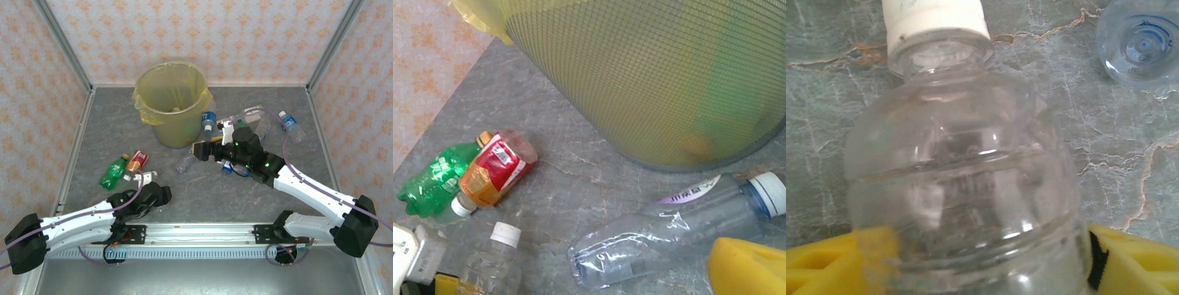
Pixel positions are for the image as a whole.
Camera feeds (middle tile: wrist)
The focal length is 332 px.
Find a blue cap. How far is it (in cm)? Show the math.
Location: (773, 195)
Edges: (763, 199), (785, 186)
Size in the image = sqrt((785 - 763)**2 + (199 - 186)**2) = 26 px
Real size ~ 1.9 cm
Depth = focal length * real size / size in the image = 332 * 1.9 / 26 = 24.3 cm
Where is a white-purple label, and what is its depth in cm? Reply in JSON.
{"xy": [687, 195], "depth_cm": 26.7}
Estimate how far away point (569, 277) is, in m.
0.337
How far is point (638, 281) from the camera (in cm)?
30.2
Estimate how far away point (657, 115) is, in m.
0.254
